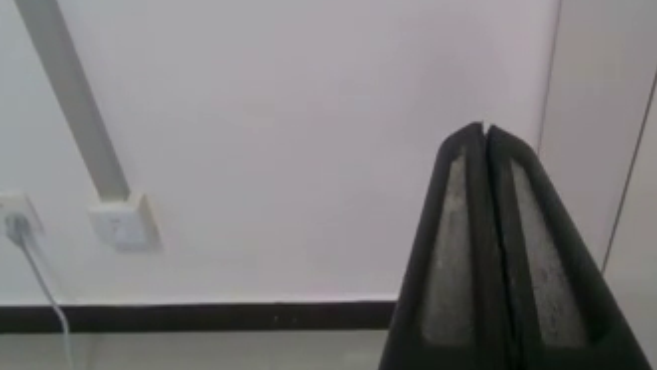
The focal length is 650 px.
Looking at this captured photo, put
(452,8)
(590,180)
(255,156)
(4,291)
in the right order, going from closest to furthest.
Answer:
(590,180) < (452,8) < (255,156) < (4,291)

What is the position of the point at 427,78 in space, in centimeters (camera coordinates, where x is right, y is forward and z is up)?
(10.8, 70.3, 11.7)

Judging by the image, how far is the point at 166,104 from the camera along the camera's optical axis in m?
0.749

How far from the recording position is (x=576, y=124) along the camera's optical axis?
0.577 m

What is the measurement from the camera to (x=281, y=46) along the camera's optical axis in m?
0.692

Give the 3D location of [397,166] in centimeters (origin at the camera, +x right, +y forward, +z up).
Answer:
(8.4, 78.5, 2.3)

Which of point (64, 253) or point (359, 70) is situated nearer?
point (359, 70)

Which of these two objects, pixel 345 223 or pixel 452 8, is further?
pixel 345 223

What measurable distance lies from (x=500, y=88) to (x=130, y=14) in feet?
1.294

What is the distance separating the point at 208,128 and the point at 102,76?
12.1cm

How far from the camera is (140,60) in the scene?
0.716m

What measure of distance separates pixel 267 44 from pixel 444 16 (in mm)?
188

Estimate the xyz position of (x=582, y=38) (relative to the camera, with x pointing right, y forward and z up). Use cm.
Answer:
(22.6, 54.9, 13.1)

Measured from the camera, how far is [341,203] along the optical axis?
0.829 metres

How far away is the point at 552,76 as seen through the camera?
0.661m

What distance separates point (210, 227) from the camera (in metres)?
0.872

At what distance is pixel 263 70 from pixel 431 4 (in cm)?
19.4

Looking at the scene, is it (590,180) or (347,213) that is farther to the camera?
(347,213)

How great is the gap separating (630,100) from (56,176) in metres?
0.669

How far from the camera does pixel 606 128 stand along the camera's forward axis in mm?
487

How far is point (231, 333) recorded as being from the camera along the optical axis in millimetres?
992

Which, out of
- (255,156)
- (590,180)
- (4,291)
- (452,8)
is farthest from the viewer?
(4,291)

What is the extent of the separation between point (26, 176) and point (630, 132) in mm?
697
